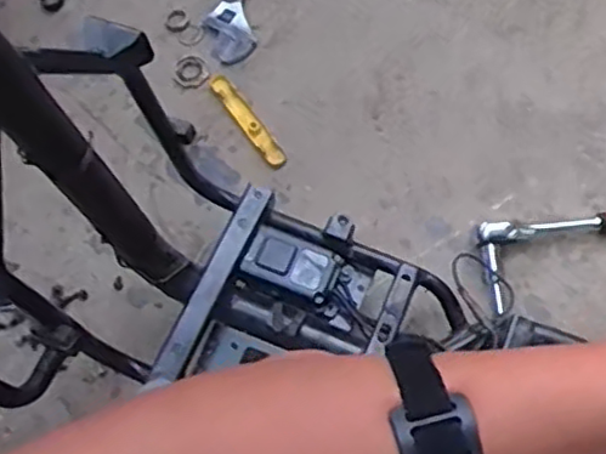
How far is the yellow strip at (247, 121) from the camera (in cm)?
94.9
